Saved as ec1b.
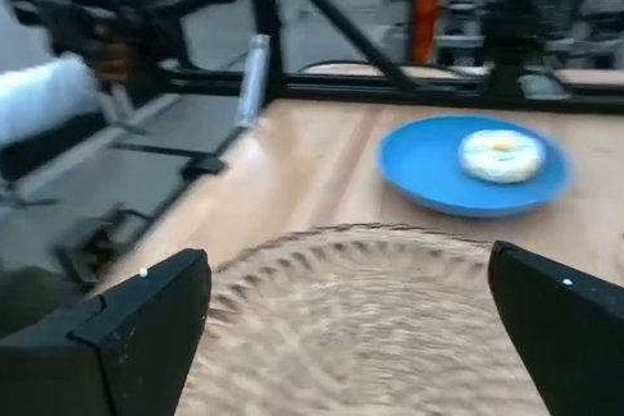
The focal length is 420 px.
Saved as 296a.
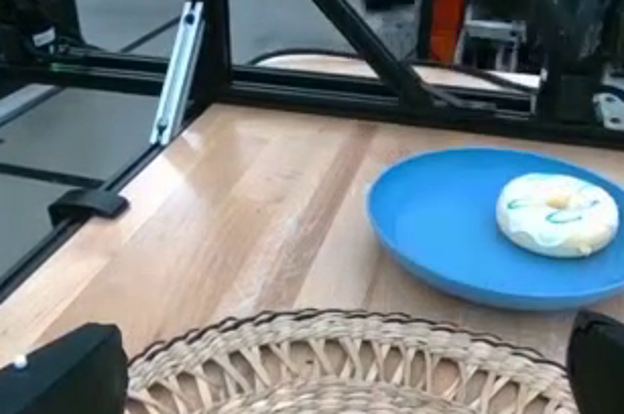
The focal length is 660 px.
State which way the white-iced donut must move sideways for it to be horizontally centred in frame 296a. Left
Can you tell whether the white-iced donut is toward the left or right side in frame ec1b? Right
